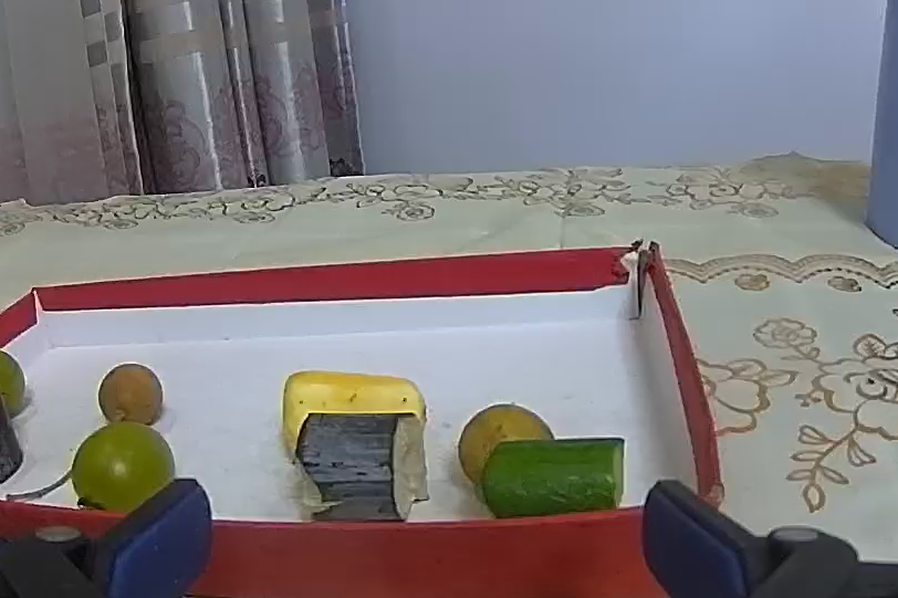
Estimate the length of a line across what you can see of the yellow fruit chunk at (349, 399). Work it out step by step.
Real span ≈ 4.7 cm
Edge pixels: (282, 415), (413, 384)
Apparent span = sqrt((413 - 282)^2 + (415 - 384)^2) = 135 px
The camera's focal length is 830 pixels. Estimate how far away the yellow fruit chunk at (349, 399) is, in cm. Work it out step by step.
Distance = focal length * real span / apparent span = 830 * 4.7 / 135 = 28.9 cm
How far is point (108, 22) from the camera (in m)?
0.937
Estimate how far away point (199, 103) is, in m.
1.005
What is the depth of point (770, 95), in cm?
102.7
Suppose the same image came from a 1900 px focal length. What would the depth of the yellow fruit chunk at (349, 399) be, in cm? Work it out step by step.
Distance = focal length * real span / apparent span = 1900 * 4.7 / 135 = 66.1 cm
